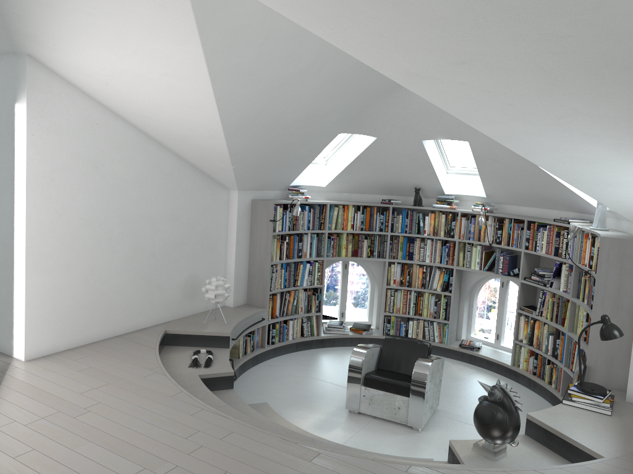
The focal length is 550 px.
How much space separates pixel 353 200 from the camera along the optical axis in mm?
7929

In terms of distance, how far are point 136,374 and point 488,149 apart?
4.43 meters

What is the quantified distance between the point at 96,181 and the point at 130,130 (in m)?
0.63

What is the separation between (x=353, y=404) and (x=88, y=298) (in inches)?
112

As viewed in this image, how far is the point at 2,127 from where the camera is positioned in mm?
4722

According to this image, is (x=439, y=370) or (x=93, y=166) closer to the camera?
(x=93, y=166)

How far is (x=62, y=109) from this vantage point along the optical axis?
480 cm

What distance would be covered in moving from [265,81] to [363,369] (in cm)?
306

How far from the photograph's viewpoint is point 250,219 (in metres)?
7.02

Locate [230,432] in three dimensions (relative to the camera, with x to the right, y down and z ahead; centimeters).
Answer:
(-59, 144, 372)

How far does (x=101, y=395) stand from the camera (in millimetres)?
4161

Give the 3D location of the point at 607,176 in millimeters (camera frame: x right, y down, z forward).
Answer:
(2026, -305, 3817)

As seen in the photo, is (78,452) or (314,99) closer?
(78,452)

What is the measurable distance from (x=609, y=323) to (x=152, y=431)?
11.9 ft

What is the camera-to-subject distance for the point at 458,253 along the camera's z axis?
24.5ft

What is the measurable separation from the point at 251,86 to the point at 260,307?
3.38 meters

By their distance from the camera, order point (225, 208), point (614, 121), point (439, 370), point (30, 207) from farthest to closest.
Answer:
point (225, 208) > point (439, 370) > point (30, 207) > point (614, 121)

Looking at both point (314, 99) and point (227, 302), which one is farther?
point (227, 302)

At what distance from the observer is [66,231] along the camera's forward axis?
4.96 meters

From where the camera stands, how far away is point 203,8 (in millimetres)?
3264

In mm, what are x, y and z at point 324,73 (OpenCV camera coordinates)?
(67, -1278, 4761)

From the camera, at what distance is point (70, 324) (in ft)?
16.7

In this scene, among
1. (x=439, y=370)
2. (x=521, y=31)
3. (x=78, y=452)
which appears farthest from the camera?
(x=439, y=370)
